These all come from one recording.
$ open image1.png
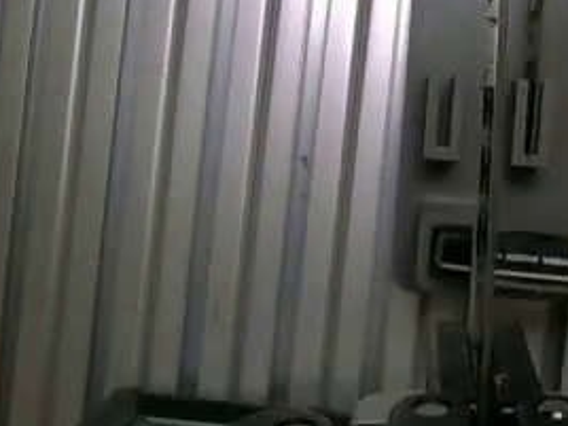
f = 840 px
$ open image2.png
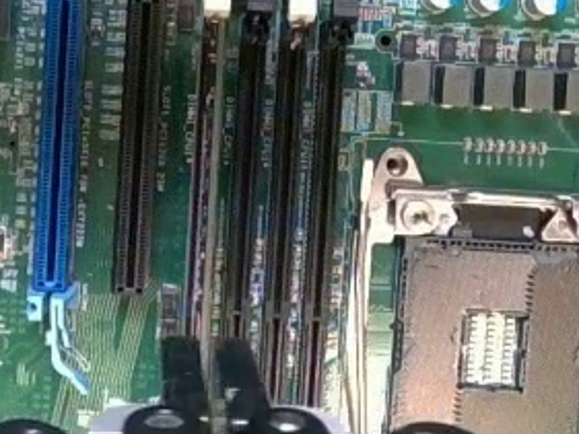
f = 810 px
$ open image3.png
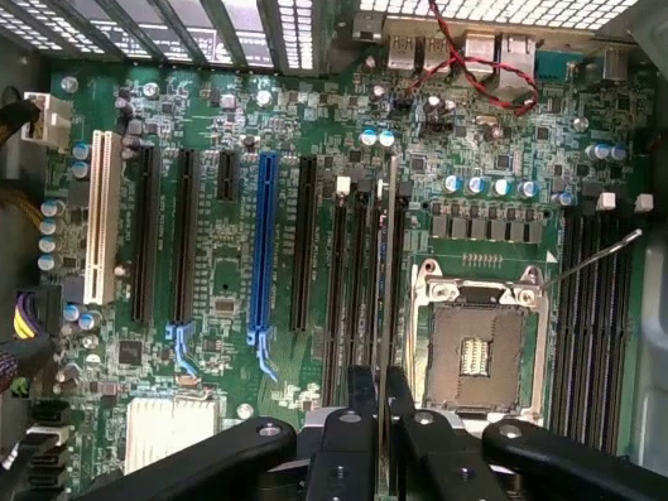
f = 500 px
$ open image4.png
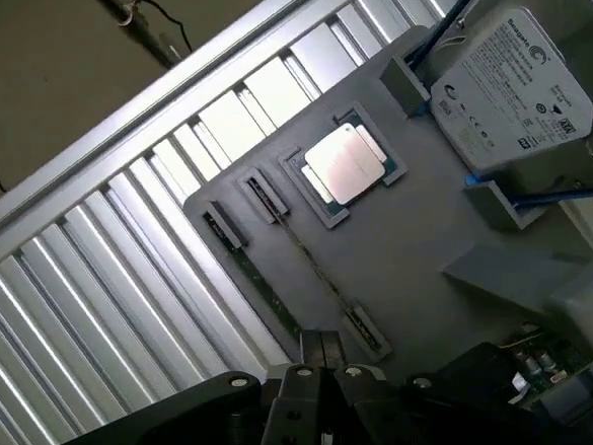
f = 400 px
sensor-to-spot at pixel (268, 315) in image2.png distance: 219 mm
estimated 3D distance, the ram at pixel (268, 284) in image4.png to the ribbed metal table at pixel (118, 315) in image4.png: 114 mm
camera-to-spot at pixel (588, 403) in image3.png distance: 270 mm
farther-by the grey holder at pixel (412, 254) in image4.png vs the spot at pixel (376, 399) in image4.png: 176 mm
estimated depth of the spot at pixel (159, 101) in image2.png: 208 mm
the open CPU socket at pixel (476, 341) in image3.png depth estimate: 267 mm
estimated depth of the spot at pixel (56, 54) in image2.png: 198 mm
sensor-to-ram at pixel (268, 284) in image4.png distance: 270 mm
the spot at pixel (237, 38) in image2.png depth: 208 mm
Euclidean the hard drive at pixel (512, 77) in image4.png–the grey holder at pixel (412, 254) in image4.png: 129 mm
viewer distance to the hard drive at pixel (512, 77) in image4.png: 175 mm
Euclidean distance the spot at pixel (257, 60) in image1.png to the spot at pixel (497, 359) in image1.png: 254 mm
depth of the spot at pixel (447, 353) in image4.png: 270 mm
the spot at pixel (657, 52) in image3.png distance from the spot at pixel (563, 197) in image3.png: 78 mm
